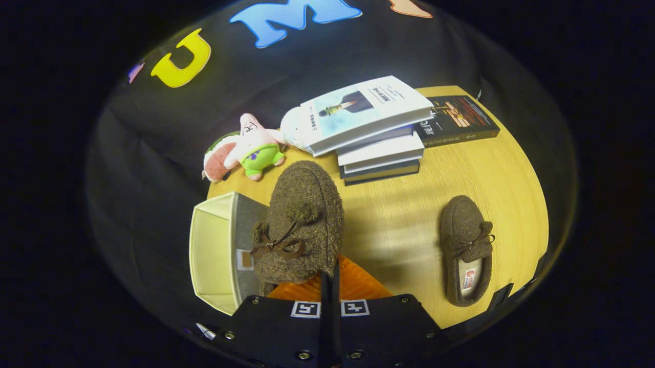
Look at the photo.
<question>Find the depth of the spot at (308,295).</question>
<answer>That's 0.080 metres.</answer>
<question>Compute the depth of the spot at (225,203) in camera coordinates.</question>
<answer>About 0.303 metres.</answer>
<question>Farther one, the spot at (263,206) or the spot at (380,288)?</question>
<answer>Looks like the spot at (263,206).</answer>
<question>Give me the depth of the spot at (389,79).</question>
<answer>0.297 metres.</answer>
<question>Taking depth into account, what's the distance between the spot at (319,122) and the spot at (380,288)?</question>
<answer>Roughly 0.305 metres.</answer>
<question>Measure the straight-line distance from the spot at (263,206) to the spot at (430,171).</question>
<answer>They're about 0.357 metres apart.</answer>
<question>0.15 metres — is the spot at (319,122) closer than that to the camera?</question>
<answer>No</answer>
